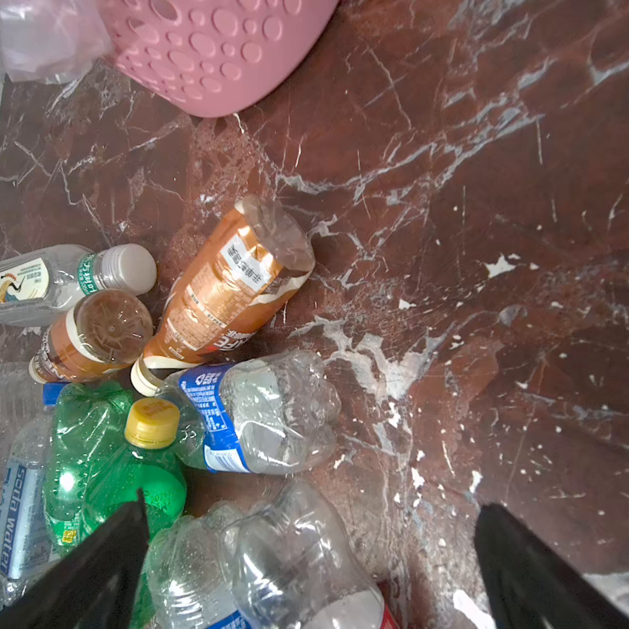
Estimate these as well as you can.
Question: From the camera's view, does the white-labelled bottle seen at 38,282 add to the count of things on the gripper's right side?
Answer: no

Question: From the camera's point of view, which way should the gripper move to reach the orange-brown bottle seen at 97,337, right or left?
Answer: left

